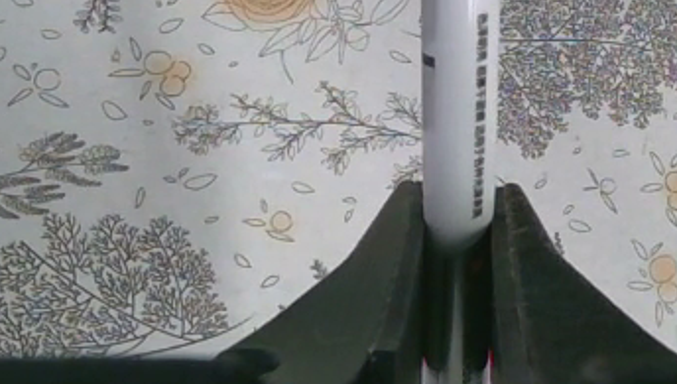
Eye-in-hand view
Estimate how far the spot at (266, 235) lies from the spot at (34, 197) in the physical scene. No need to be exact. Tell me briefly.
Answer:
The Euclidean distance from the spot at (34, 197) to the spot at (266, 235) measures 78 mm.
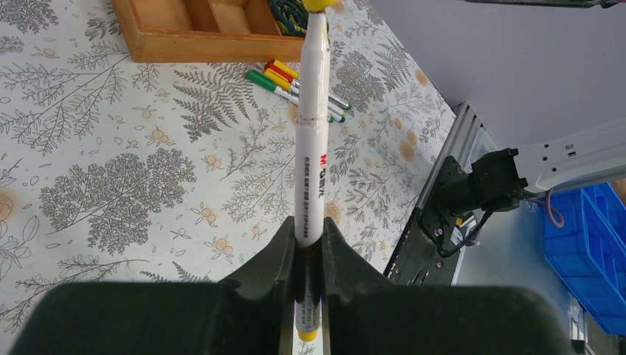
Estimate how far the spot at (568, 195) lies from the spot at (239, 219) in the physical scene. No need to be exact. Tell me briefly.
Answer:
The Euclidean distance from the spot at (239, 219) to the spot at (568, 195) measures 830 mm.
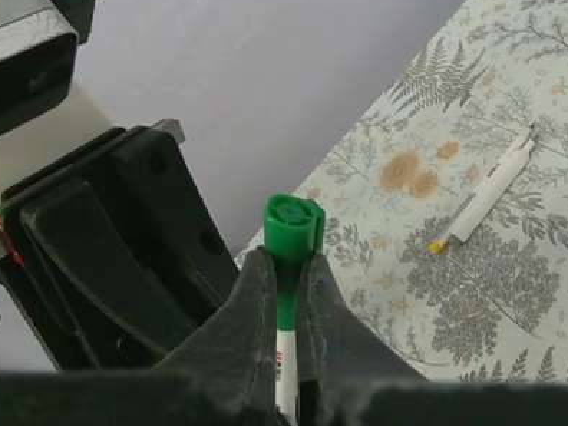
Estimate how far the spot at (459, 343) lies from the spot at (343, 53) in the physical scene. No need to be exact. Tell me briefly.
Answer:
The Euclidean distance from the spot at (343, 53) to the spot at (459, 343) measures 383 mm.
